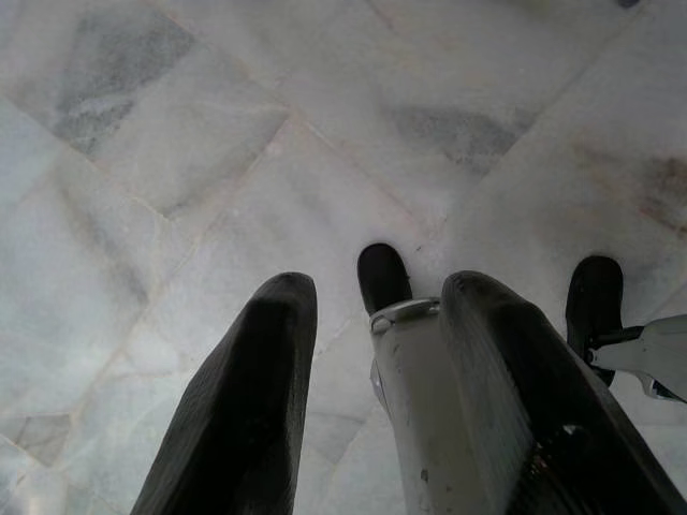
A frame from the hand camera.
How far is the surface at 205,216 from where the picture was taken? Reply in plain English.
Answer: From the lens, the surface at 205,216 is about 66.8 cm away.
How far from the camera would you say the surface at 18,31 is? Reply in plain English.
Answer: The surface at 18,31 appears at a camera distance of 67.1 cm.
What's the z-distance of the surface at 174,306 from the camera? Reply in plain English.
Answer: Along the camera's viewing axis, the surface at 174,306 is 68.1 cm out.
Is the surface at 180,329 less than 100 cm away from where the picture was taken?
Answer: Yep
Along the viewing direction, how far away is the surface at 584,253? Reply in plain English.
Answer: In camera coordinates, the surface at 584,253 has a depth of 64.0 cm.
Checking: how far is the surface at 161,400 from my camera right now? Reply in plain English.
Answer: Looking through the camera, the surface at 161,400 is about 69.4 cm away.
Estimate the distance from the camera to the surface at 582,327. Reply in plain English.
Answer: Seen from the camera, the surface at 582,327 lies at a depth of 61.8 cm.
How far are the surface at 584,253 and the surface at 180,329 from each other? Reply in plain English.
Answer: The distance of the surface at 584,253 from the surface at 180,329 is about 62.5 cm.
